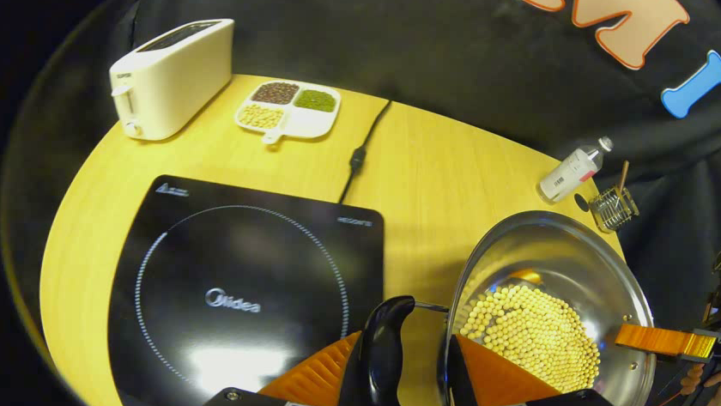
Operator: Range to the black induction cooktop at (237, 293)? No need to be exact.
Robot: About 20 cm.
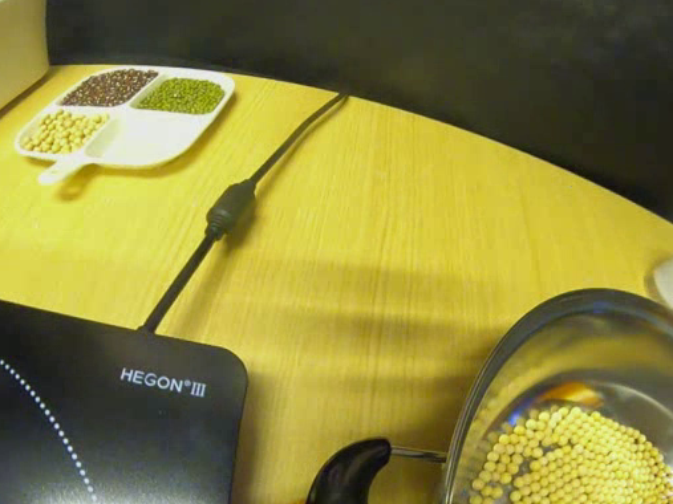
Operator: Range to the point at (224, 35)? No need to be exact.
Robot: About 34 cm.
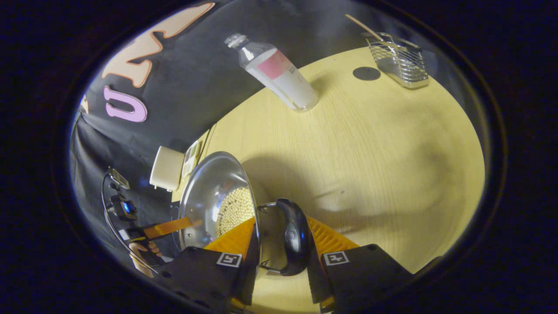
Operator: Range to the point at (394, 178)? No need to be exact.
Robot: About 11 cm.
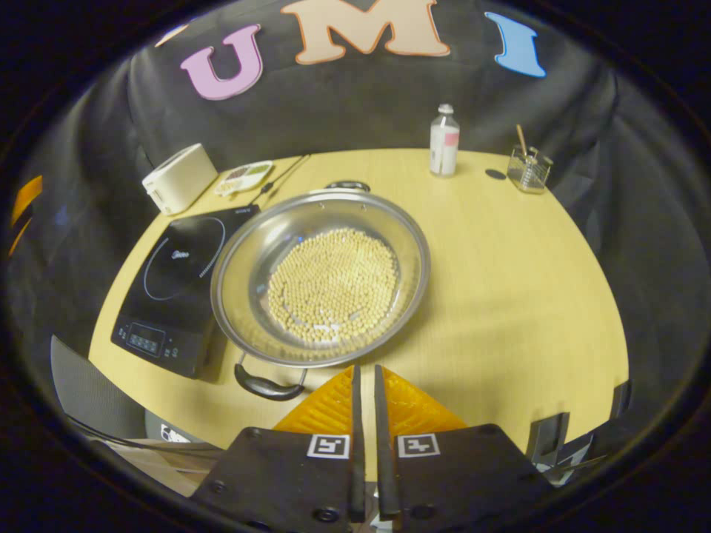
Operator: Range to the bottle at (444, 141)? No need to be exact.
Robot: About 36 cm.
